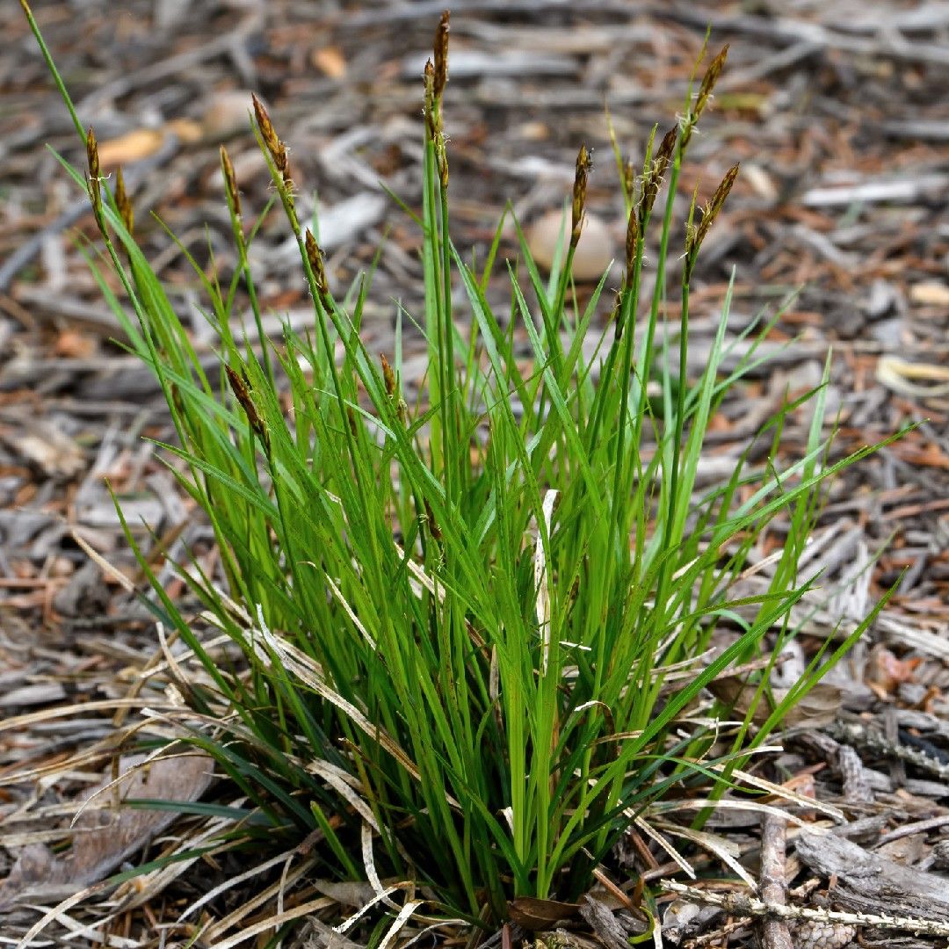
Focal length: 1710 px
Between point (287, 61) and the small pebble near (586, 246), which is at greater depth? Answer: point (287, 61)
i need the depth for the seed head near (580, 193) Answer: 274 millimeters
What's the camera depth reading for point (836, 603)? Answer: 410 millimeters
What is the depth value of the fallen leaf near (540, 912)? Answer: 314 millimeters
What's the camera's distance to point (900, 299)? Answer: 547 millimeters
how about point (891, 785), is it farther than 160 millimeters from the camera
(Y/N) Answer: Y
